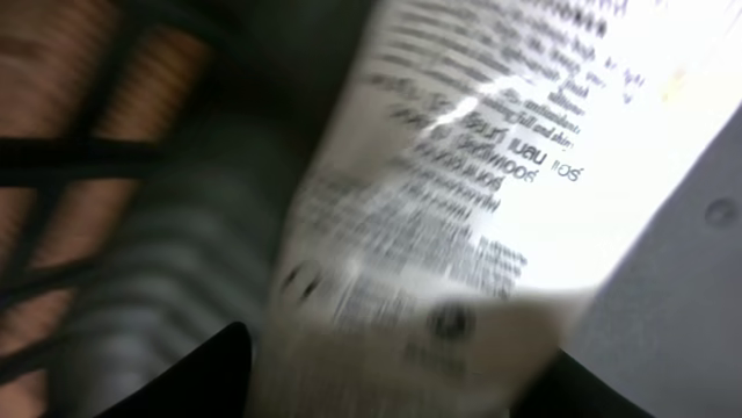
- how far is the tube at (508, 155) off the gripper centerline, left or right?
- 2.2 cm to the right
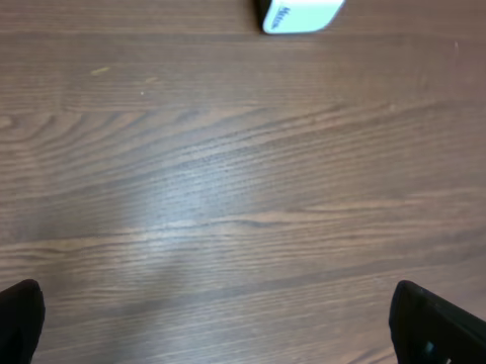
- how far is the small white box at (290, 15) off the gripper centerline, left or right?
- 8.7 cm to the right
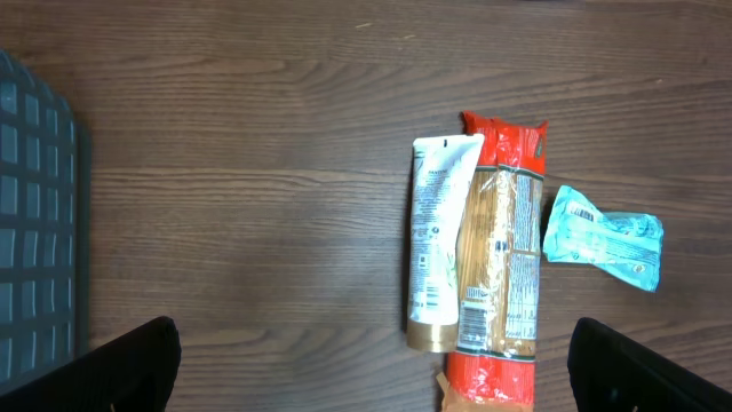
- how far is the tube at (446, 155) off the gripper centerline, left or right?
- 7.8 cm to the right
